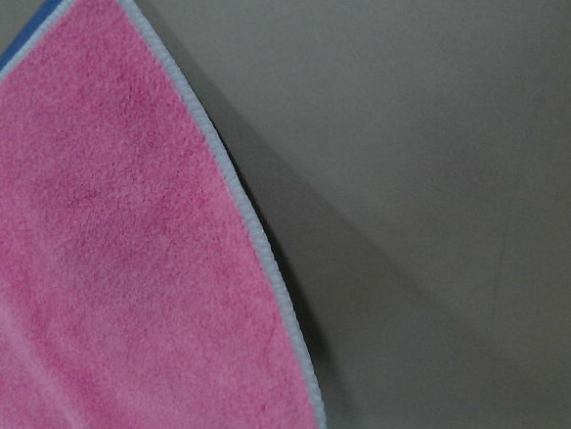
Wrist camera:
Query: How far is point <328, 385> from me, looking through this camera (centimeters)? Just the number.
Result: 20.1
Query: Depth reading at point <323, 145> (centimeters)? Just the number.
Result: 19.3
Query: Please tell me the depth of point <248, 231> as seen from the camera. (Unit: centimeters) Just the number.
Result: 19.4
Query: i need the depth for point <414, 67>
(Unit: centimeters) Just the number.
Result: 17.9
Query: Is point <60, 336> nearer than 12 cm to the camera or not?
Result: nope
Query: How much is the distance from point <328, 385> to point <60, 336> (centimeters)? Just the number.
Result: 13.6
Query: How far into the scene is point <38, 55>, counting from the camera (centimeters)? Just the number.
Result: 21.4
